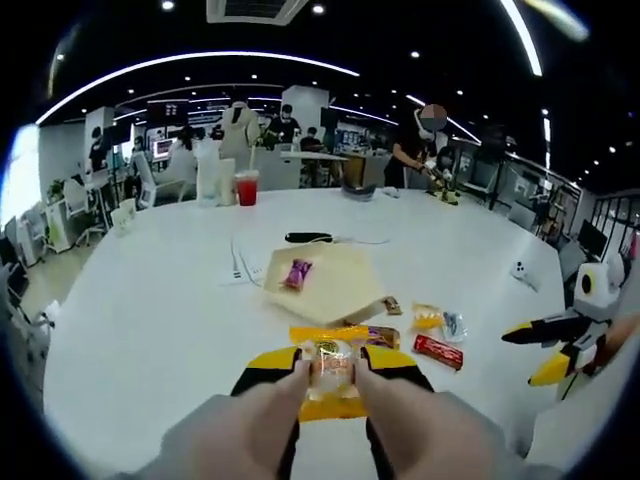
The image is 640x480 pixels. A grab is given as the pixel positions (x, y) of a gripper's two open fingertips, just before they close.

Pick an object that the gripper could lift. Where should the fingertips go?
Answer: [[435, 368], [440, 339]]

